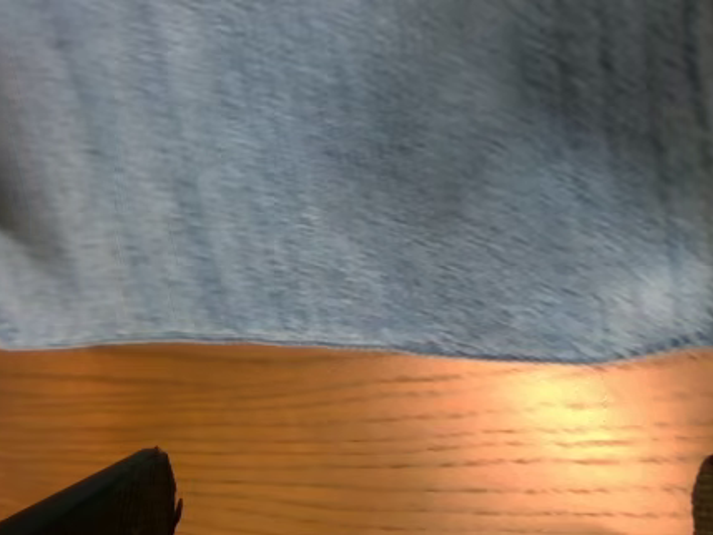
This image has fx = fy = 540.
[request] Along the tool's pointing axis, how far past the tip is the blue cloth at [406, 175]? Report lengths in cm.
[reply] Along where the gripper points, the separation between its tips and the blue cloth at [406, 175] is 6.2cm.
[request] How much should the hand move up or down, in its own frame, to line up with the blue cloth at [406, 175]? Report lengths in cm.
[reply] In the end effector's frame, the vertical correction needed to align with the blue cloth at [406, 175] is 4.3cm up.
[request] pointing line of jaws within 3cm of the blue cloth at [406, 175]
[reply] No
